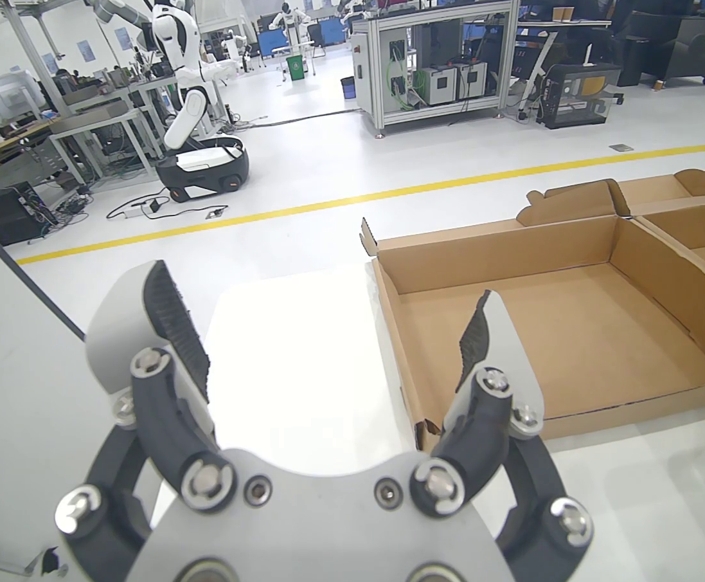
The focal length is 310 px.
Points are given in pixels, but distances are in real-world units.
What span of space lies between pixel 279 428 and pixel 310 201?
1958 millimetres

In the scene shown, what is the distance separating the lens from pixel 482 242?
40.3cm

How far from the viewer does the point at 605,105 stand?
245.0 centimetres

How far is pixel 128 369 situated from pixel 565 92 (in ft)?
10.908

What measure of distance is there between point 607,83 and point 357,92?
6.921 ft

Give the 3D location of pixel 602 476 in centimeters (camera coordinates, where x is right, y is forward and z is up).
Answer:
(20.0, 25.2, -14.8)

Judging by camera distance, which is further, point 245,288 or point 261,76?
point 261,76

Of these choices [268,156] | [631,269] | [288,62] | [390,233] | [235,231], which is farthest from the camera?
[288,62]

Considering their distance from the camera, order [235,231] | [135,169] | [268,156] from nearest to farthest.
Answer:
[235,231], [268,156], [135,169]

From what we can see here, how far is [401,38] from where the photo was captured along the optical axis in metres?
2.455

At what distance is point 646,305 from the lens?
363 mm

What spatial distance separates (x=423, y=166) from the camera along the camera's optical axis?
2.272 meters

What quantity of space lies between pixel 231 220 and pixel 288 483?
221.6 centimetres

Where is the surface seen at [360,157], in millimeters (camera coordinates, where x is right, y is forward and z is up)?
(67, 2538, 1118)

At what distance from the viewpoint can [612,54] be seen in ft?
7.985

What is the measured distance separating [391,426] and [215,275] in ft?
5.083

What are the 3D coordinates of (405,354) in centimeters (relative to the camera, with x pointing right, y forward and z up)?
(4.5, 27.5, -5.5)

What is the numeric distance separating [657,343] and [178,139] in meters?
2.708

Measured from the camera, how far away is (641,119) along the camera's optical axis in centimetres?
248.9

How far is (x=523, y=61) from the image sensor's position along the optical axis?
2639 mm

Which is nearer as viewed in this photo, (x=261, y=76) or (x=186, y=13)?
(x=186, y=13)

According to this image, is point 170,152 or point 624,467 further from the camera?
point 170,152

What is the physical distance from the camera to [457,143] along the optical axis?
250.2 centimetres
